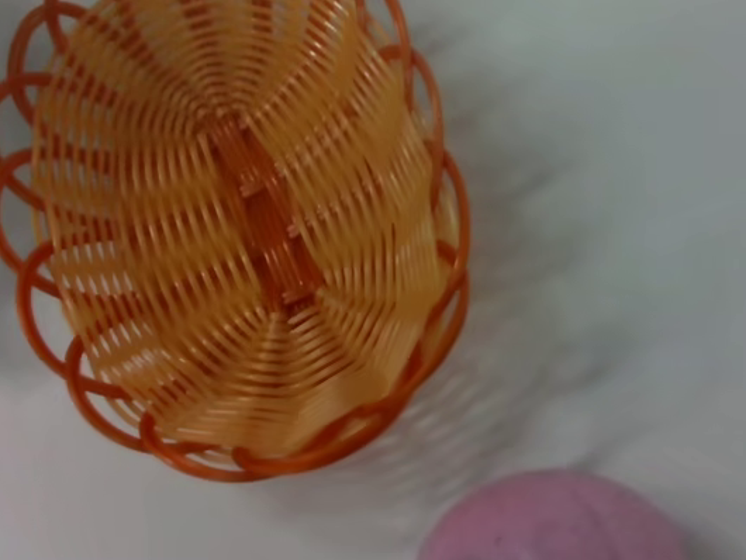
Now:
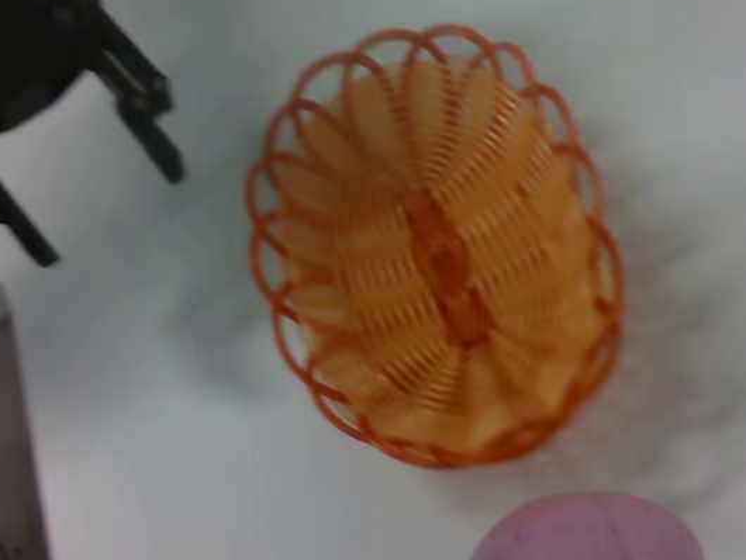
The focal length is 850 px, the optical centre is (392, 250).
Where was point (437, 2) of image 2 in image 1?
out of view
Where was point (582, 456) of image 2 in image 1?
[434, 437]
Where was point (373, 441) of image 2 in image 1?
[156, 450]
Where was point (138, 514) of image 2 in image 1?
out of view
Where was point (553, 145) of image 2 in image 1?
[383, 50]
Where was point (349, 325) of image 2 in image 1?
[138, 294]
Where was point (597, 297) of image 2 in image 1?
[441, 241]
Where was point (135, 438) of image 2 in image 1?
out of view
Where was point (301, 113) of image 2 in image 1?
[61, 20]
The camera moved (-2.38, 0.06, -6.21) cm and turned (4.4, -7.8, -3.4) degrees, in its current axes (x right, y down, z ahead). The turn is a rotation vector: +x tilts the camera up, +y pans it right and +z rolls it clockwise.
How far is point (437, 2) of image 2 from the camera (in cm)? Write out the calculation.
In image 1: out of view, so can't triangulate
Depth by eye ≈ 39.9 cm
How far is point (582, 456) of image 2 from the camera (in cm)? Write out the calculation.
In image 1: (434, 437)
Lens distortion: small
With the camera's turn undone = (434, 437) rotated by (-4.4, 7.8, 3.4) degrees = (540, 516)
Shift in y = 516 - 456 = 60 px
Pixels from centre = 516 - 250 = 266 px
Depth = (focal length × move down - pixels from centre × move ahead) / shift = (850 × 0.06 - 266 × (-6.21)) / 60 = (51 - (-1651.86)) / 60 = 1702.86 / 60 = 28.4 cm
